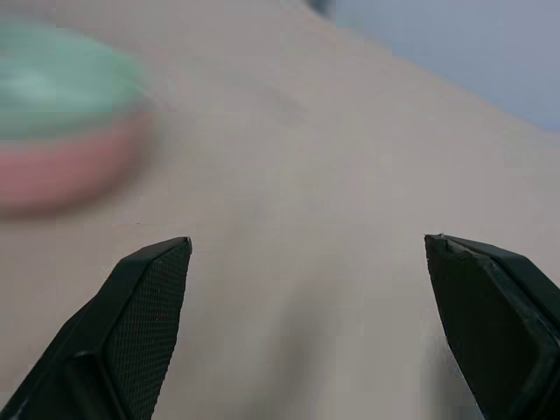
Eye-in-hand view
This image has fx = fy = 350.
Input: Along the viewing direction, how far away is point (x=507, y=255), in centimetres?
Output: about 7.4 cm
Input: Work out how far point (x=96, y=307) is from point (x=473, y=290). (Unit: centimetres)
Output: about 7.7 cm
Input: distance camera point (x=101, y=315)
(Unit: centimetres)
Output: about 6.2 cm
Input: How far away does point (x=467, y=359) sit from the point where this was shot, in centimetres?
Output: about 7.6 cm
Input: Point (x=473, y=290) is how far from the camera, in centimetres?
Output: about 7.5 cm
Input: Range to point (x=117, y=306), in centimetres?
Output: about 6.3 cm
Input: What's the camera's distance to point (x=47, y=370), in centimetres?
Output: about 5.6 cm
